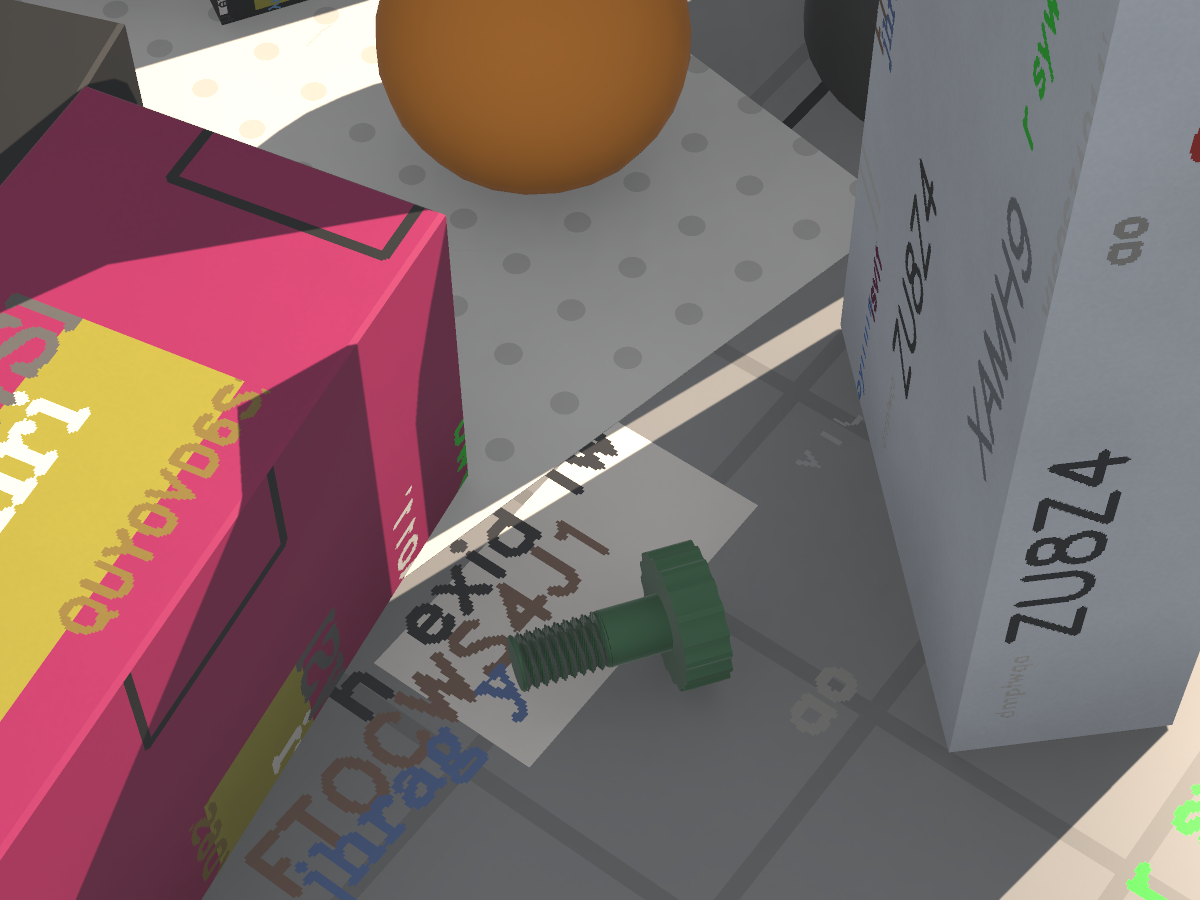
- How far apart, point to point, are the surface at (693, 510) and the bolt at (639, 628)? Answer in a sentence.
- The real-world distance between the surface at (693, 510) and the bolt at (639, 628) is approximately 40 mm.
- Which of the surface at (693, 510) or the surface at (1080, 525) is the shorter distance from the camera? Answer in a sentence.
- Of the two, the surface at (693, 510) and the surface at (1080, 525), the one nearest the camera is the surface at (1080, 525).
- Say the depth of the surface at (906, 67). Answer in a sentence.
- The photo places the surface at (906, 67) at a depth of 365 mm.
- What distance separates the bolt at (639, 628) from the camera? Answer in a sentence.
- From where the picture was taken, the bolt at (639, 628) is about 387 mm away.
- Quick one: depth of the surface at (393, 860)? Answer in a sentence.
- The surface at (393, 860) appears at a camera distance of 380 mm.
